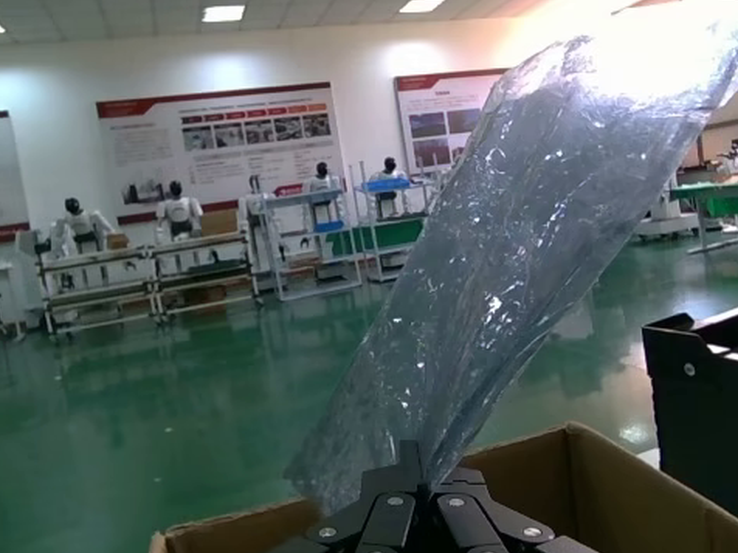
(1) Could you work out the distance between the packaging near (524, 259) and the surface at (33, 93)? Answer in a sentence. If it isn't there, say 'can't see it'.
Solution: The segment joining the packaging near (524, 259) and the surface at (33, 93) has a length of 7.89 m.
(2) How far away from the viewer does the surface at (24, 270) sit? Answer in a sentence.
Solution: From where the picture was taken, the surface at (24, 270) is about 6.43 m away.
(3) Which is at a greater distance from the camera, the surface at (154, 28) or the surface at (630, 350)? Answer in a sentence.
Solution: For the surface at (154, 28) versus the surface at (630, 350), the deeper object is the surface at (154, 28).
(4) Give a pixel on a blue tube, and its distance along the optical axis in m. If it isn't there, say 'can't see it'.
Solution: can't see it
